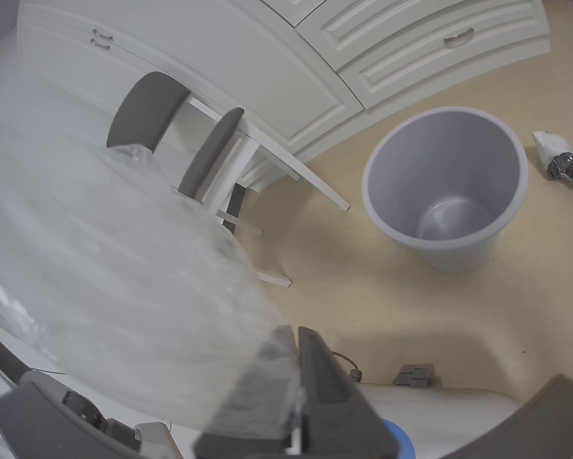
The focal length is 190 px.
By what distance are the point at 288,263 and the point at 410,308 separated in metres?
0.465

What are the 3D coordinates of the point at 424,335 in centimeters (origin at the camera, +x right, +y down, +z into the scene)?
(28.2, 21.9, 30.8)

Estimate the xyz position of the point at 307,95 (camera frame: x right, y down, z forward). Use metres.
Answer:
(0.071, -0.471, 0.590)

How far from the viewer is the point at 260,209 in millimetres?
1092

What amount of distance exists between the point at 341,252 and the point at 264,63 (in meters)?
0.651

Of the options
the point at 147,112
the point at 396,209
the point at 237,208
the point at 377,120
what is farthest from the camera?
the point at 237,208

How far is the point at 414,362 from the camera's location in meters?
0.296

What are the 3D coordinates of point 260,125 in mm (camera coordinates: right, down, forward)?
(-108, -433, 738)

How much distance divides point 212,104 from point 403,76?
0.692 meters

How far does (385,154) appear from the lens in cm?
28.5

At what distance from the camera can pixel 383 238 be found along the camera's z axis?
48.0 centimetres

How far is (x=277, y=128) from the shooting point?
29.19 inches

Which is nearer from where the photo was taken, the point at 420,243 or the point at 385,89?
the point at 420,243

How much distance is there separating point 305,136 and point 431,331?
0.783m

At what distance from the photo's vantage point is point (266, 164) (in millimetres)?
954

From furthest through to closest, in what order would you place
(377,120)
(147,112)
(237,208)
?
(237,208)
(377,120)
(147,112)

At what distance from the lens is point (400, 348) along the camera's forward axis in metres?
0.333

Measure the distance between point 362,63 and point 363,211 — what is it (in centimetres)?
46.7

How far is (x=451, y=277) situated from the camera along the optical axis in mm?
313

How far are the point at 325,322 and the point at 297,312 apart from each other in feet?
0.395

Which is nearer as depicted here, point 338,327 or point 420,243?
point 420,243

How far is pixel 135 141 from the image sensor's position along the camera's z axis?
0.551 meters

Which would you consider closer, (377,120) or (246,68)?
(246,68)
